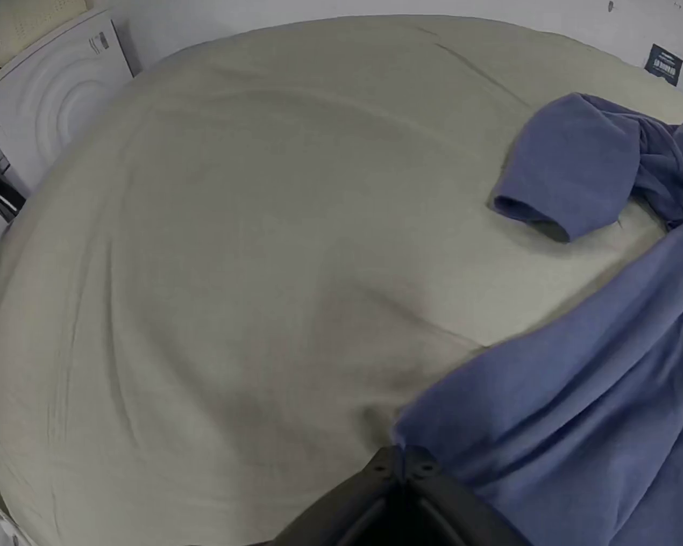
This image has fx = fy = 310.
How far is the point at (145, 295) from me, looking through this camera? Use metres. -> Estimated at 0.162 metres.
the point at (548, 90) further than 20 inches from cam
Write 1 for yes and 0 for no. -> 0
